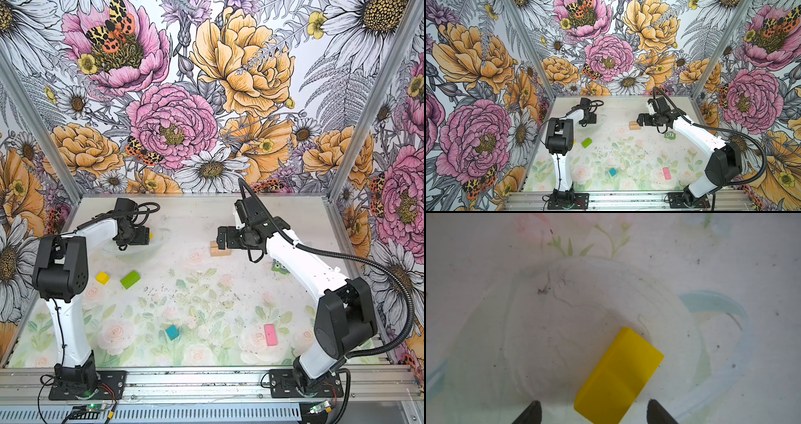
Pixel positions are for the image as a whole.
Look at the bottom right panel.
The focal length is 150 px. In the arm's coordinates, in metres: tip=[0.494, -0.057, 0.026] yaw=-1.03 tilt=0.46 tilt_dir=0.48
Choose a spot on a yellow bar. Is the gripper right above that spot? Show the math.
Yellow bar: pixel (619, 379)
Going straight down, the gripper lands at: (594, 411)
Gap right in the picture ≈ 0.016 m
Gap up in the picture ≈ 0.019 m
Picture right, in the arm's axes = (cos(yaw), sin(yaw)) = (cos(-1.03), sin(-1.03)) = (0.515, -0.857)
Picture up, in the arm's axes = (-sin(yaw), cos(yaw)) = (0.857, 0.515)
Move = gap right · picture right + gap up · picture up = 0.016 · (0.515, -0.857) + 0.019 · (0.857, 0.515) = (0.025, -0.004) m
Target = tip + move = (0.494, -0.057) + (0.025, -0.004) = (0.519, -0.061) m
Length of the move = √(0.025² + (-0.004)²) = 0.025 m
Lined up (within 0.02 m)? 0.025 ≥ 0.02, so no
